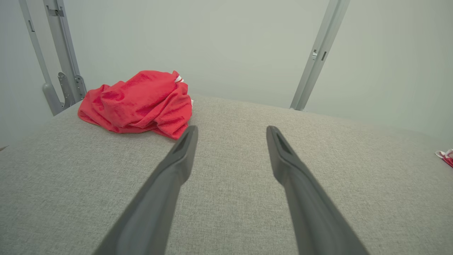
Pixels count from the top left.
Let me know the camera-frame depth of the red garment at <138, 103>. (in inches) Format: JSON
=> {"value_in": 10.4}
